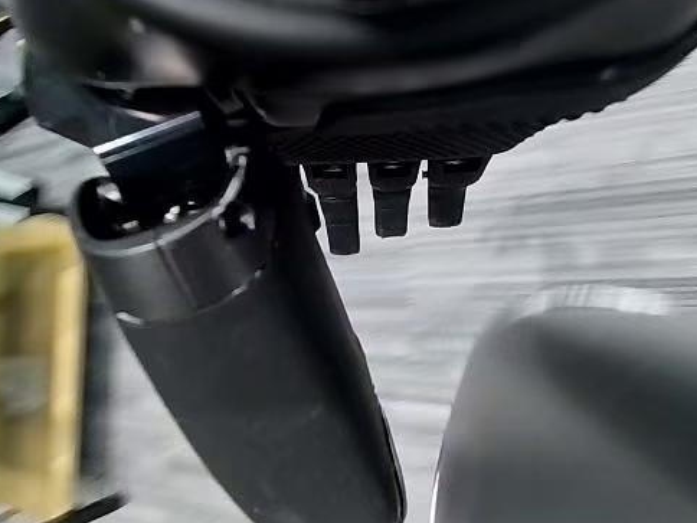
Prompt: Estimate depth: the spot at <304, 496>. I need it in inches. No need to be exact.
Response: 3 in

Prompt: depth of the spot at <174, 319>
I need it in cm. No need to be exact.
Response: 6 cm

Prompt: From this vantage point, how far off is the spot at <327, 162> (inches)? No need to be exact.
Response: 3 in

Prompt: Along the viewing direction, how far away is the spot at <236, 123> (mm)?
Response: 61 mm

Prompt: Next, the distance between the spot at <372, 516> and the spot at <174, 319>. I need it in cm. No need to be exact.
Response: 6 cm

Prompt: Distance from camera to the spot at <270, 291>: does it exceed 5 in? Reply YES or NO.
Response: NO

